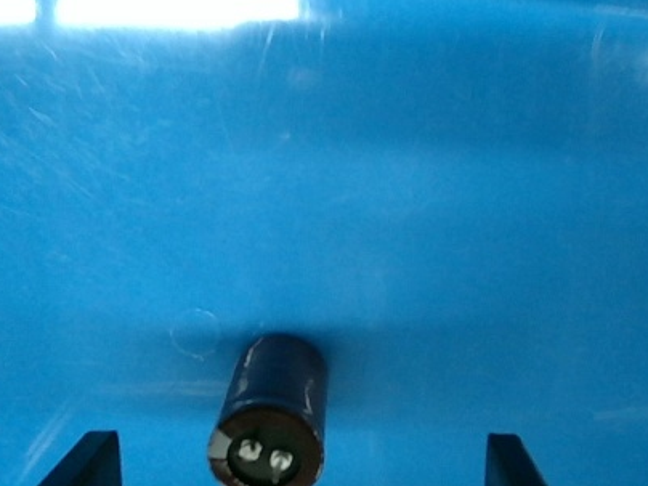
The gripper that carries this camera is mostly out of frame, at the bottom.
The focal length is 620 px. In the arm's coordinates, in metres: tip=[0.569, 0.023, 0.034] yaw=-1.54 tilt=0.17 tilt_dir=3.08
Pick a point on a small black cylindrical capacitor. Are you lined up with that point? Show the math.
Small black cylindrical capacitor: pixel (268, 421)
Going straight down, the gripper lands at: (302, 469)
Gap right in the picture ≈ -0.007 m
Gap up in the picture ≈ 0.017 m
Picture right, in the arm's axes = (cos(yaw), sin(yaw)) = (cos(-1.54), sin(-1.54)) = (0.031, -1.000)
Picture up, in the arm's axes = (-sin(yaw), cos(yaw)) = (1.000, 0.031)
Move = gap right · picture right + gap up · picture up = -0.007 · (0.031, -1.000) + 0.017 · (1.000, 0.031) = (0.017, 0.008) m
New position = tip + move = (0.569, 0.023) + (0.017, 0.008) = (0.586, 0.031) m
Distance to move = √(0.017² + 0.008²) = 0.019 m
Lined up (within 0.02 m)? 0.019 < 0.02, so yes
